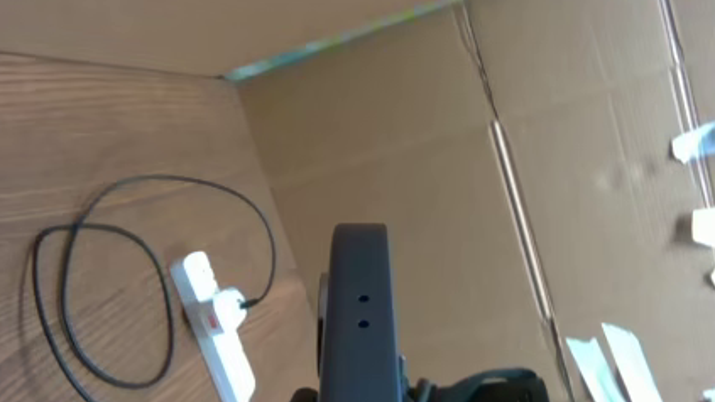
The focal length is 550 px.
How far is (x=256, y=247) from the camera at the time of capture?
0.936 metres

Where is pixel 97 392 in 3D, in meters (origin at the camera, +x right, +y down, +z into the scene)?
(-0.248, 0.183, 0.515)

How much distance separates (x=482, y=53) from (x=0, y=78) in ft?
2.344

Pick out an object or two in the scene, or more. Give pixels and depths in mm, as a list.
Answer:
- socket (220,345): 694 mm
- phone (360,358): 82 mm

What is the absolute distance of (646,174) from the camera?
93.1 centimetres

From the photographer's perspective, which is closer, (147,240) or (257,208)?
(147,240)

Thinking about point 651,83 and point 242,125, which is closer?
point 651,83

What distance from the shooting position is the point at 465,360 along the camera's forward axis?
40.89 inches

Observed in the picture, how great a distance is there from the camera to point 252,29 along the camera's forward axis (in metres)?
0.760

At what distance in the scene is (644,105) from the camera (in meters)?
0.916

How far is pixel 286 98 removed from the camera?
1.031 meters

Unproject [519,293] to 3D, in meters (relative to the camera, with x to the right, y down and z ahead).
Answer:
(0.297, 0.169, 1.000)

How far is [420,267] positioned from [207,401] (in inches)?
19.09

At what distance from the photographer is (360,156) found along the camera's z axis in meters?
1.021

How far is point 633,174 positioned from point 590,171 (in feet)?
0.228

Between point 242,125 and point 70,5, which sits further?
point 242,125

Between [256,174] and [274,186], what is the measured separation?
0.052m

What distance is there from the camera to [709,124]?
0.902 m
